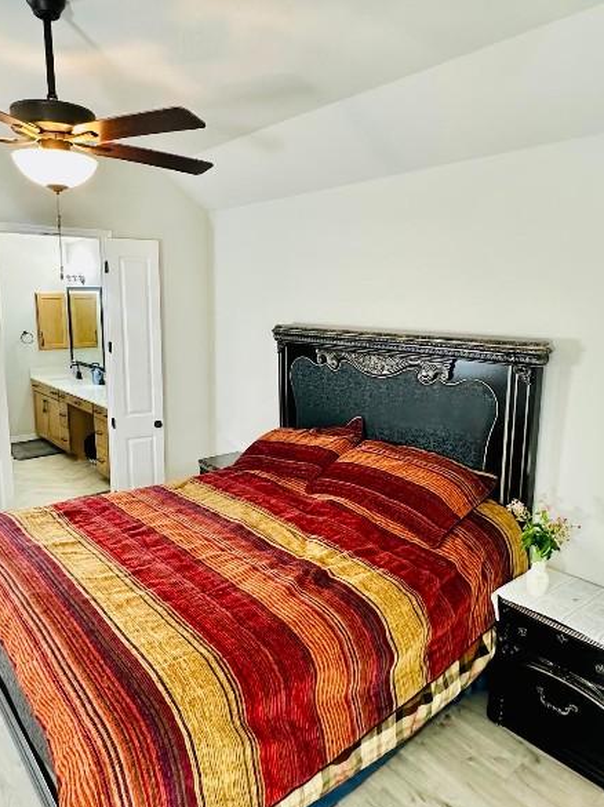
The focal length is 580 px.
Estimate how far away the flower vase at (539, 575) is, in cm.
239.6
